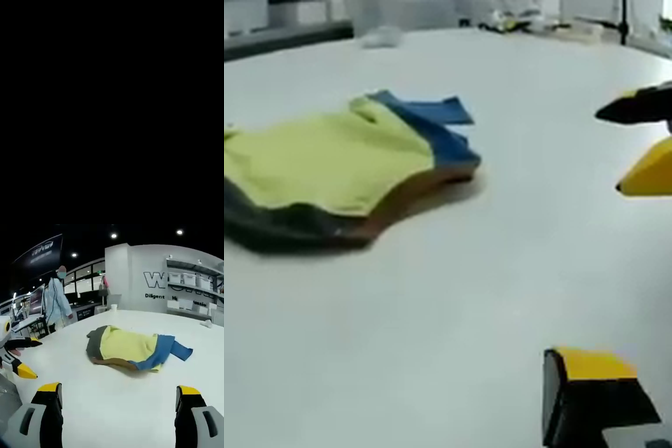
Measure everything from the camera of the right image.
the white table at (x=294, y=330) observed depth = 20.1 centimeters
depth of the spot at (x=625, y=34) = 184.5 centimeters
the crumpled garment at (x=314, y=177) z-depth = 33.3 centimeters
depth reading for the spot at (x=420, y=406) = 17.3 centimeters
